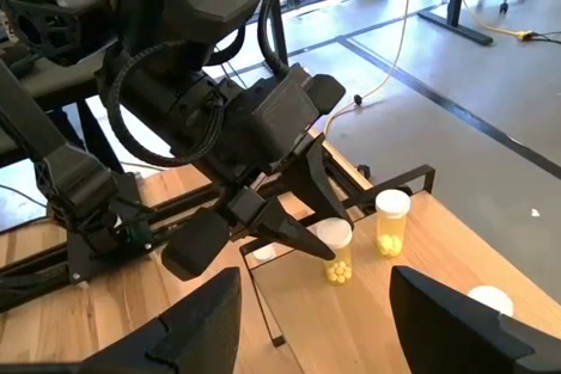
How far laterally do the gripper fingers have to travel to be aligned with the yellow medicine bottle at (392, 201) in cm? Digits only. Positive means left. -7.5
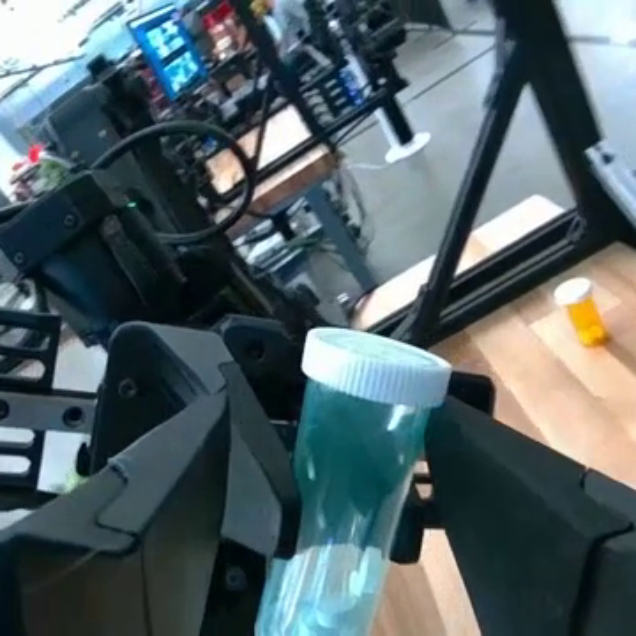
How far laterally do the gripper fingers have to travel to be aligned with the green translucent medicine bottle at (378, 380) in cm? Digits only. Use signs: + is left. -0.5
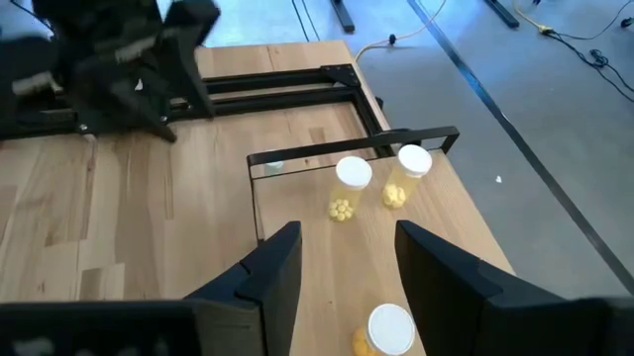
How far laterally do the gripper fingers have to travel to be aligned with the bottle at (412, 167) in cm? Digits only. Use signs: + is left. -5.6
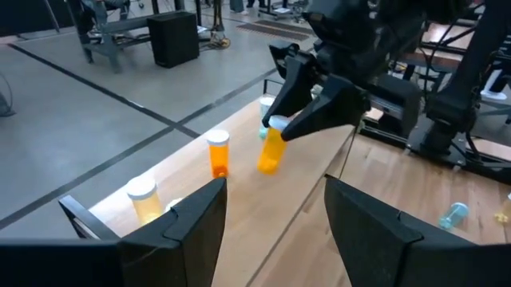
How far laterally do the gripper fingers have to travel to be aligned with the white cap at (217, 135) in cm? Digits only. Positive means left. 5.8
